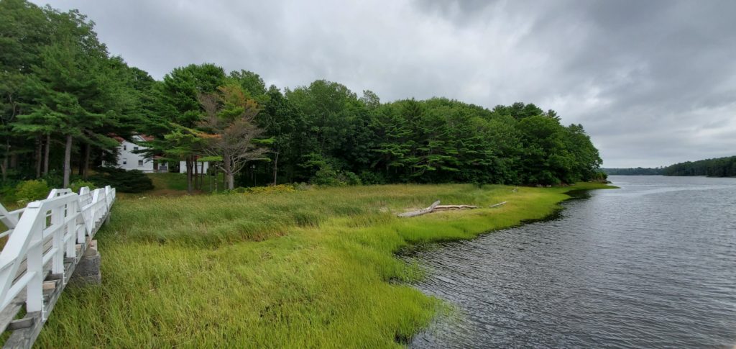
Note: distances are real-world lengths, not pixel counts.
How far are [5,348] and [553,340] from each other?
707 cm

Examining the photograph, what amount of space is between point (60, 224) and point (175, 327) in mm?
2095

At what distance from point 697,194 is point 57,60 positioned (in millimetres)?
67557

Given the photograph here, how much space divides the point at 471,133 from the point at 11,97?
160 ft

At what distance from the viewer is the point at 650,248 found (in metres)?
11.5

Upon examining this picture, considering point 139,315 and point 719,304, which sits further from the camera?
point 719,304

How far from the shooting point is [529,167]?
49.2 meters

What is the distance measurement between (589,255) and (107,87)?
33258mm

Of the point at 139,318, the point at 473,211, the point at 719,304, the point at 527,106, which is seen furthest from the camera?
the point at 527,106

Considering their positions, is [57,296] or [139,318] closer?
[57,296]

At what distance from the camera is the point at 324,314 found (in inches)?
208

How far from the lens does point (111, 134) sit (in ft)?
100.0

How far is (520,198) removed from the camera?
90.0 feet

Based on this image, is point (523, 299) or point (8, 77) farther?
point (8, 77)

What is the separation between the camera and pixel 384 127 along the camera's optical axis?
42594mm

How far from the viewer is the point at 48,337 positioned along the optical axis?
3.96m

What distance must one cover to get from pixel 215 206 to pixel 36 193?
678 inches

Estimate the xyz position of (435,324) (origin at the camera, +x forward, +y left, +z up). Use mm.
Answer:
(5531, -1251, -2796)

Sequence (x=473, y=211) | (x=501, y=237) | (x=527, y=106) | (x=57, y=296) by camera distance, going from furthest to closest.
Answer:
1. (x=527, y=106)
2. (x=473, y=211)
3. (x=501, y=237)
4. (x=57, y=296)

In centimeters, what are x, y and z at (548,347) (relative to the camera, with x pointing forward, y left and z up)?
(500, -304, -292)

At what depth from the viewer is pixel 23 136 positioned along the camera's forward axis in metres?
25.0

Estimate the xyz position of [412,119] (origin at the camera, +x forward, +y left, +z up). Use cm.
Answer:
(4375, -651, 804)

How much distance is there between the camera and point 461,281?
25.9 feet
